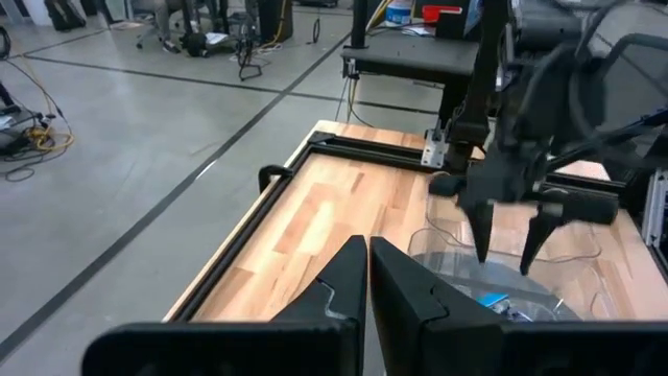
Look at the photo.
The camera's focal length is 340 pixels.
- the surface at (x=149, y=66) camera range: 3.77 meters
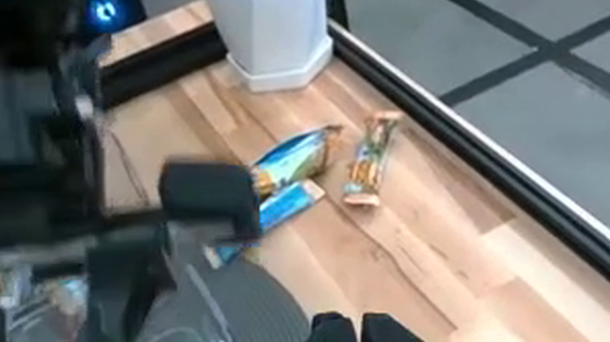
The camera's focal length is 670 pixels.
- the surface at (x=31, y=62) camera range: 0.30 meters
